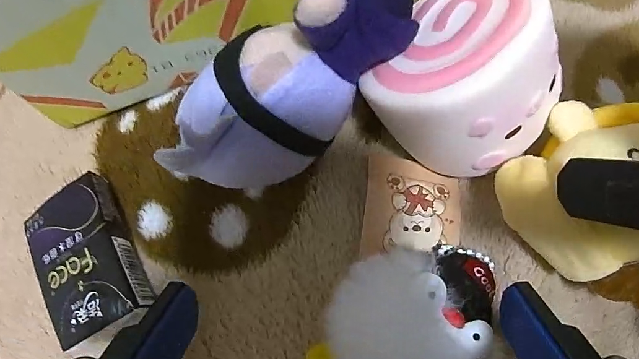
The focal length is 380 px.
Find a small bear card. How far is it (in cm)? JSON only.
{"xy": [414, 208], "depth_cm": 14.8}
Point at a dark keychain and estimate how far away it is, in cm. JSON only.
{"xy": [470, 289], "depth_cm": 11.8}
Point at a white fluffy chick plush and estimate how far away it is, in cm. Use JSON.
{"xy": [405, 357], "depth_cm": 10.3}
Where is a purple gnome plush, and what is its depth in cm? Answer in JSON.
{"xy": [286, 97], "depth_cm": 10.6}
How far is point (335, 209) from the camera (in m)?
0.154
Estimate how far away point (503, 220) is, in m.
0.151
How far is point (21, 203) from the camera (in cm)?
14.9
